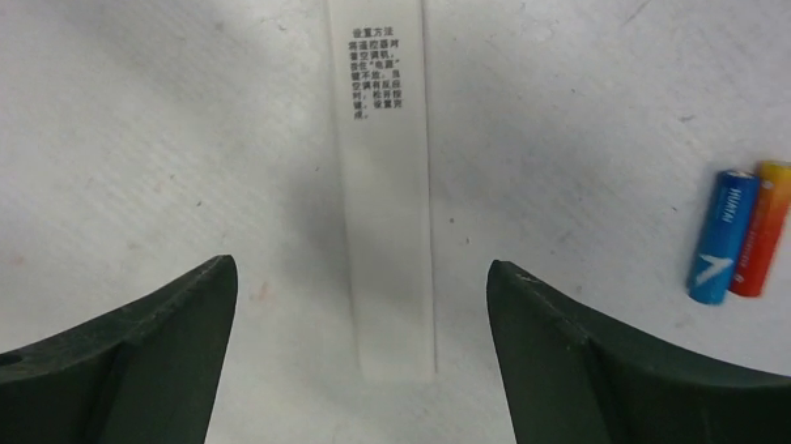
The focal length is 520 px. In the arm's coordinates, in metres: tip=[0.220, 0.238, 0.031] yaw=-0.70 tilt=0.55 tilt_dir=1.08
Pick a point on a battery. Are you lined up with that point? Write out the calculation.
Battery: pixel (734, 193)
Where the gripper would land: (371, 232)
Offset right in the picture ~ 0.109 m
Offset up in the picture ~ 0.021 m
Picture right, in the arm's axes = (cos(yaw), sin(yaw)) = (cos(-0.70), sin(-0.70)) = (0.765, -0.644)
Picture up, in the arm's axes = (-sin(yaw), cos(yaw)) = (0.644, 0.765)
Move = offset right * picture right + offset up * picture up = 0.109 * (0.765, -0.644) + 0.021 * (0.644, 0.765) = (0.097, -0.054) m
New position = tip + move = (0.220, 0.238) + (0.097, -0.054) = (0.317, 0.184) m
Distance to move = sqrt(0.097**2 + (-0.054)**2) = 0.111 m
Lined up (within 0.02 m)? 0.111 >= 0.02, so no
